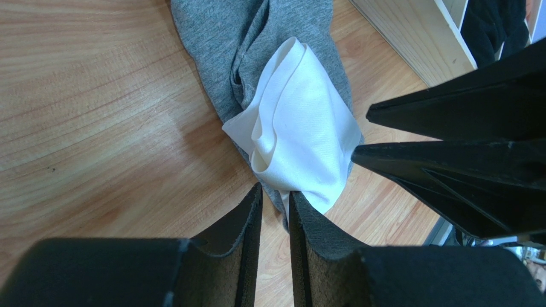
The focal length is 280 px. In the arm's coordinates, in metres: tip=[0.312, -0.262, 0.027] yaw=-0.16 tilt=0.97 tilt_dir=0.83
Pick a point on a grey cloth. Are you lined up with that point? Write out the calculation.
Grey cloth: at (233, 31)
Spot straight below the gripper: (255, 185)
Offset right in the image ≈ -0.023 m
Offset up in the image ≈ 0.078 m
Image right, in the arm's axes = (cos(yaw), sin(yaw)) = (cos(-0.16), sin(-0.16)) = (0.987, -0.159)
Image up, in the arm's axes = (-sin(yaw), cos(yaw)) = (0.159, 0.987)
Move = offset right × image right + offset up × image up = -0.023 × (0.987, -0.159) + 0.078 × (0.159, 0.987) = (-0.010, 0.081) m
New position = tip + move = (0.312, -0.262) + (-0.010, 0.081) = (0.302, -0.181) m
Distance to move = √((-0.010)² + 0.081²) = 0.082 m
Lined up (within 0.02 m)? 0.082 ≥ 0.02, so no
